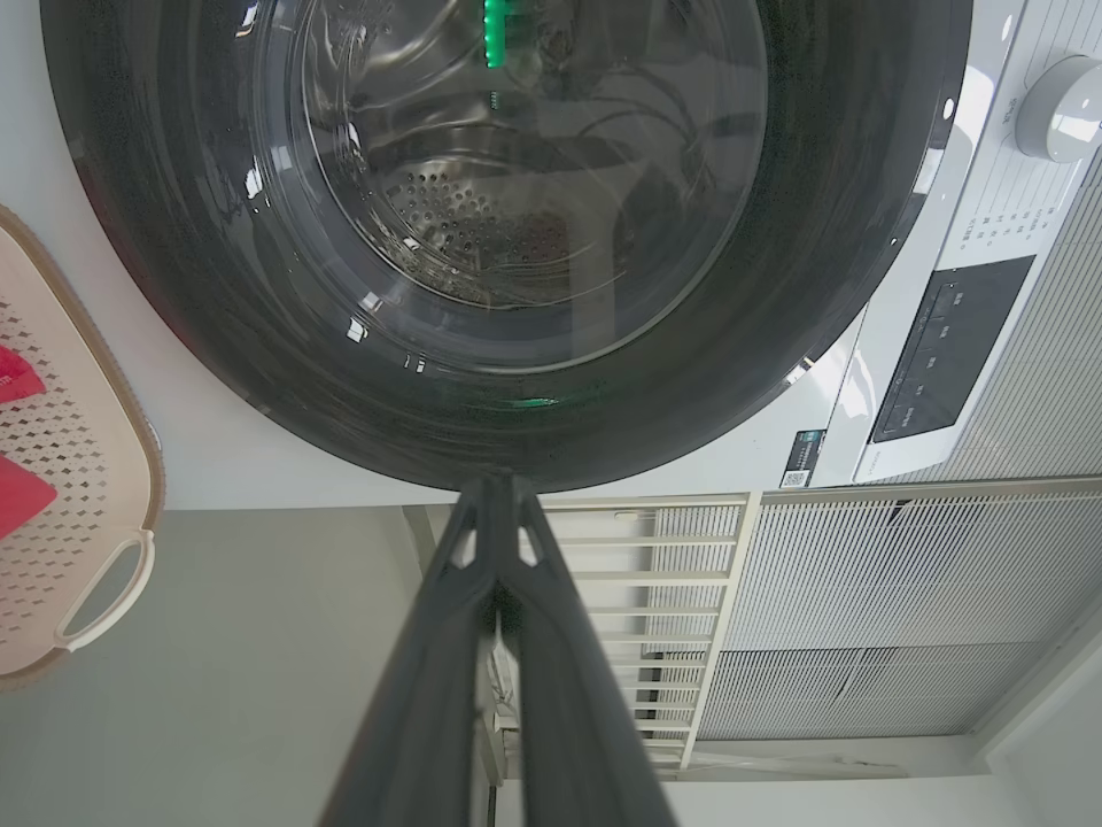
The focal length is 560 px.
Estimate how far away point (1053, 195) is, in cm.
33.0
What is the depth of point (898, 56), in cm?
26.5
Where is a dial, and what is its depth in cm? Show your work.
Position in the image: (1070, 92)
Opposite edges: (1055, 160), (1087, 56)
Apparent size = √((1087 − 1055)² + (160 − 56)²) = 109 px
Actual size ≈ 5.8 cm
Depth = focal length × actual size ÷ apparent size = 560 × 5.8 ÷ 109 = 29.8 cm
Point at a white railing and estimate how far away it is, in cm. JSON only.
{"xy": [633, 563], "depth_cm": 181.8}
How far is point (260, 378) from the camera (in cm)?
40.8
